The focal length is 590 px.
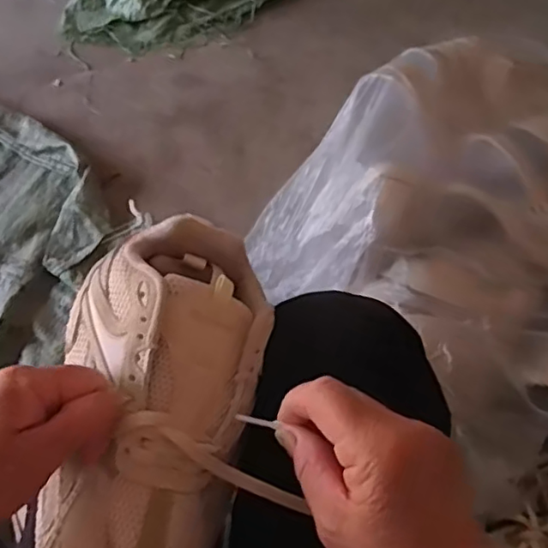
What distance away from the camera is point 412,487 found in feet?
0.837

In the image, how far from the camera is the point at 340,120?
2.353 ft

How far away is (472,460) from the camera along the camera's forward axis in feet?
1.906

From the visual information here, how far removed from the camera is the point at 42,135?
0.842m

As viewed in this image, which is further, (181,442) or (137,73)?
(137,73)

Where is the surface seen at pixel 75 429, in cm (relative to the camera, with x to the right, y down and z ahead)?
(-10.5, 8.1, 31.1)

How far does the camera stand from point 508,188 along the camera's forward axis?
685 mm

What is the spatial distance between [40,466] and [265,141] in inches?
26.59

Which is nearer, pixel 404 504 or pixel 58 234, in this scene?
pixel 404 504

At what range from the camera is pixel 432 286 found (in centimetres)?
64.2

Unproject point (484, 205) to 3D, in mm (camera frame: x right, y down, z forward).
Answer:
(228, -76, 656)

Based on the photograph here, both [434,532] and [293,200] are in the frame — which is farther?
[293,200]

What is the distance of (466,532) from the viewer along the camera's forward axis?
26.6 cm

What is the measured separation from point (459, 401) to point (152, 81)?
665 millimetres

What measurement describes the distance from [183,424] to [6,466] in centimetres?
9.7

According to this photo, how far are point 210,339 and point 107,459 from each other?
9.0 centimetres

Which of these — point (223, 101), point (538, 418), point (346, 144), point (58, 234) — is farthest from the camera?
point (223, 101)

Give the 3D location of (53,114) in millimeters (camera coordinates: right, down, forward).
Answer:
(-344, -249, 895)

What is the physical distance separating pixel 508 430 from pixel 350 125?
37.2 centimetres

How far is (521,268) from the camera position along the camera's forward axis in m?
0.693

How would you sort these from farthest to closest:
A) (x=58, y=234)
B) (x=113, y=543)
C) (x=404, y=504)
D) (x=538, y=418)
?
(x=58, y=234) > (x=538, y=418) > (x=113, y=543) > (x=404, y=504)

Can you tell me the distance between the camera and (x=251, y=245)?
0.740 metres

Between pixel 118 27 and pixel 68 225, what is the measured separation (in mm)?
360
